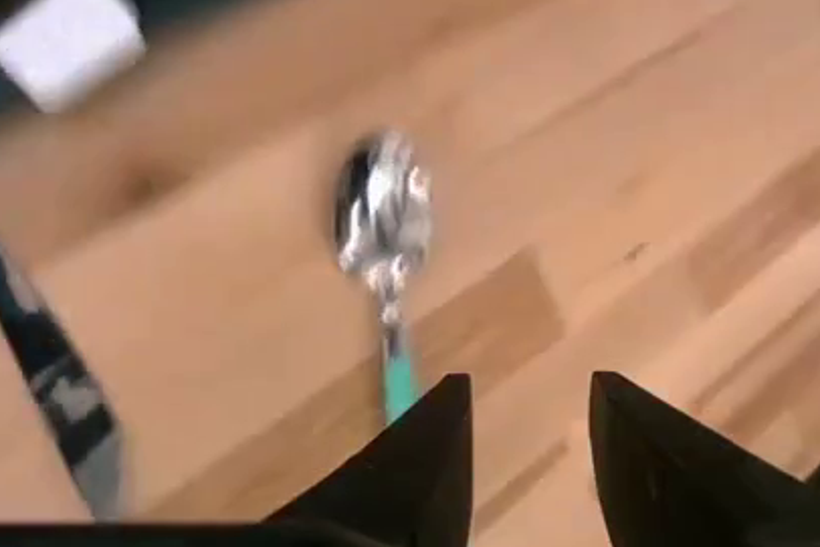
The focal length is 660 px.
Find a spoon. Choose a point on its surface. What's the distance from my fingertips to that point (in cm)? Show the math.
Where the fingertips would meet: at (540, 403), depth ≈ 11.0 cm
Spoon: at (380, 223), depth ≈ 24.9 cm
Forward = object depth − fingertip depth = 24.9 − 11.0 = 13.9 cm
Right of the fingertips ≈ -4.8 cm
Down from the fingertips ≈ -4.4 cm
Total distance = √(forward² + right² + down²) = √(13.9² + (-4.8)² + (-4.4)²) = 15.3 cm
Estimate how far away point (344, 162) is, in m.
0.246
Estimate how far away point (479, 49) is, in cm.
26.4
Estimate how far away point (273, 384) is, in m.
0.247
